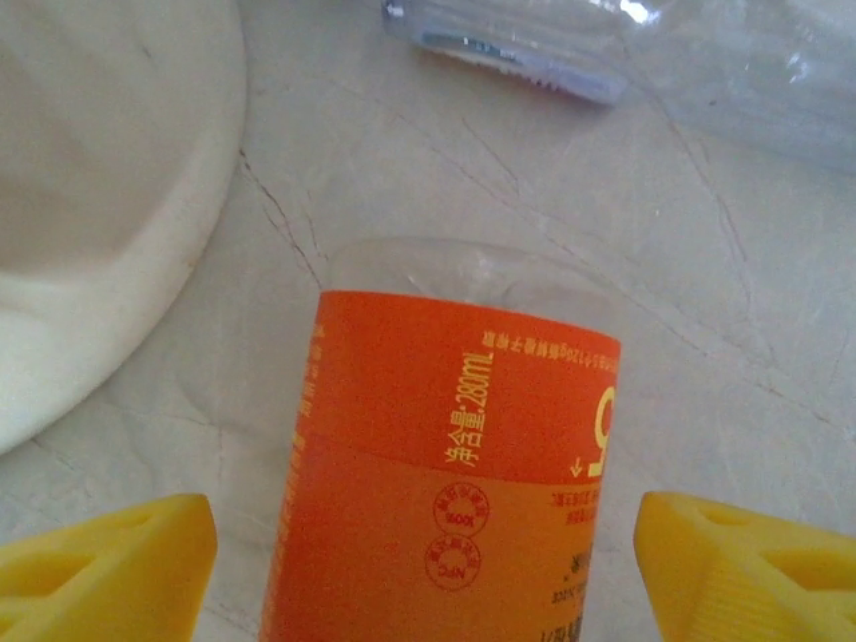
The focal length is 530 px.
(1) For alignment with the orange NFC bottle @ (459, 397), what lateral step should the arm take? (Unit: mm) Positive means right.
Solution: 5
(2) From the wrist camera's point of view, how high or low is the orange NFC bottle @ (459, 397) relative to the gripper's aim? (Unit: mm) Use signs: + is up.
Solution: 30
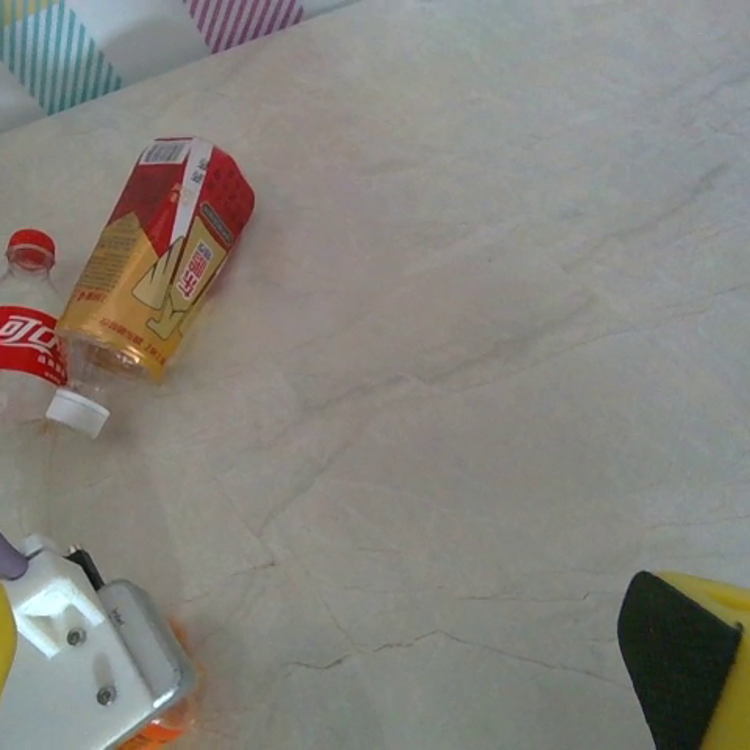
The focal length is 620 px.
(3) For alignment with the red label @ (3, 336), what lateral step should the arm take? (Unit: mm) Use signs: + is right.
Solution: -178
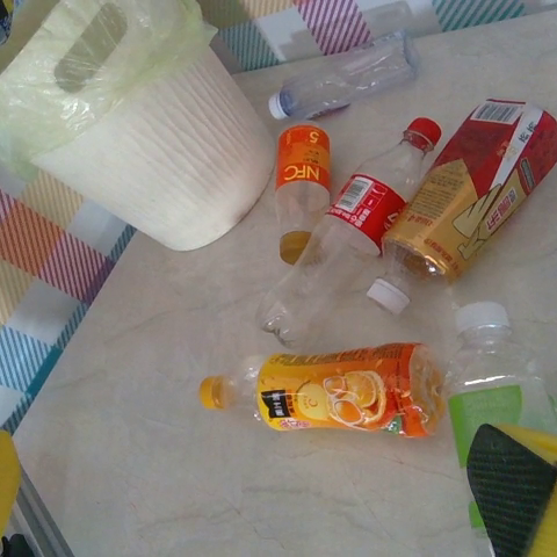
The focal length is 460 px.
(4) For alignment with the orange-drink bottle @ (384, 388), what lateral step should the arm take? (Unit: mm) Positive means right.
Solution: 95
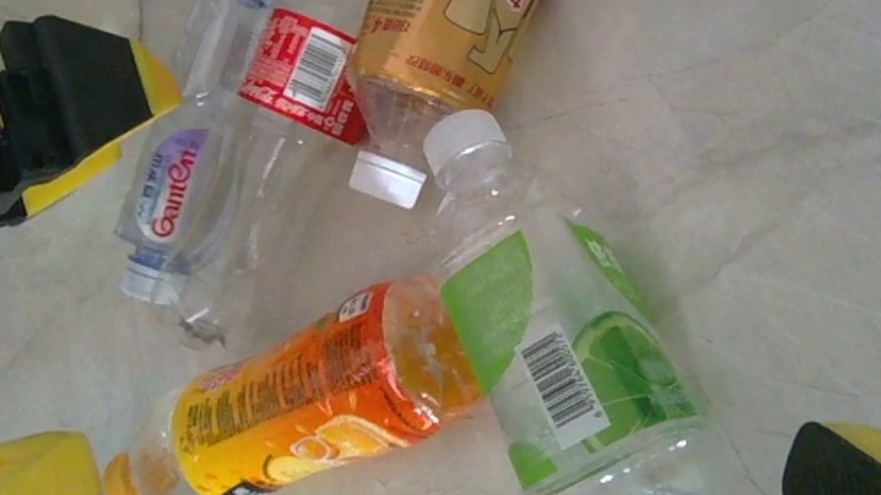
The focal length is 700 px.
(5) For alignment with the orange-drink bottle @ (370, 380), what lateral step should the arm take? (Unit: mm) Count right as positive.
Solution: -23
